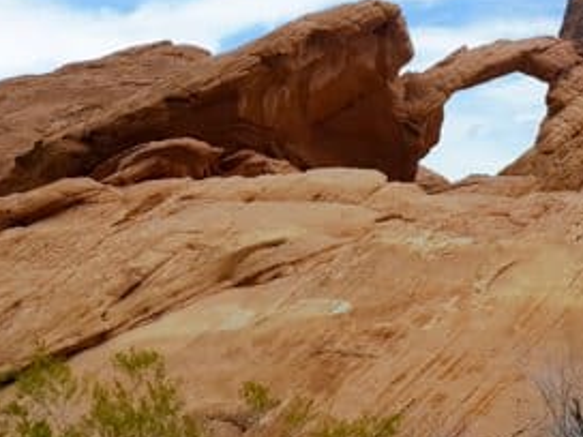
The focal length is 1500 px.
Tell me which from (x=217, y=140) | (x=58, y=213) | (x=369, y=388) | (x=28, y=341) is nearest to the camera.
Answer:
(x=369, y=388)

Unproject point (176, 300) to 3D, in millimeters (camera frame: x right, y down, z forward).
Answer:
(-1171, 841, 15410)

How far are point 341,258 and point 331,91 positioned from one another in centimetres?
957

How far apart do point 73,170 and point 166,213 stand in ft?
19.5

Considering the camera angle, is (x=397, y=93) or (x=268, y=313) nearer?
(x=268, y=313)

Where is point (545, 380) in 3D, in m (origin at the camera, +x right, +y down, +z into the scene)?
(2.00, 1.27, 11.83)

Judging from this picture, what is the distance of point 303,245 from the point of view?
15.4 metres

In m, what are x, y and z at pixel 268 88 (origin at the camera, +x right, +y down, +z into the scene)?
(-0.35, -2.00, 23.03)

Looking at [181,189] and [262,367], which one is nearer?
[262,367]

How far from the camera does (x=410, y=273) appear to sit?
14.2 m

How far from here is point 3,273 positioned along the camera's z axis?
17829 millimetres

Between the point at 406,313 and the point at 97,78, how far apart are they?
15.1 m

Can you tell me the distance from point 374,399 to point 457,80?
1356 centimetres

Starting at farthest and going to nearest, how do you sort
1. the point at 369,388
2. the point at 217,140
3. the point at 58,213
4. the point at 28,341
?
the point at 217,140, the point at 58,213, the point at 28,341, the point at 369,388

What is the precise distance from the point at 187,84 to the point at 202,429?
11.2 meters

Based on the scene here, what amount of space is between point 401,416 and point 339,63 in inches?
472

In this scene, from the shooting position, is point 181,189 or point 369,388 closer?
point 369,388

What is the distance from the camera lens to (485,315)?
1339cm

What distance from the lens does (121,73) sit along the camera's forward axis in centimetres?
2775

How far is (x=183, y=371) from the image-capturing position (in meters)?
14.0

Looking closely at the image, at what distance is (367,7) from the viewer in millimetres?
23860

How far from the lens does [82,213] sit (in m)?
18.7

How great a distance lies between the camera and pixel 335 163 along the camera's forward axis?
82.4ft
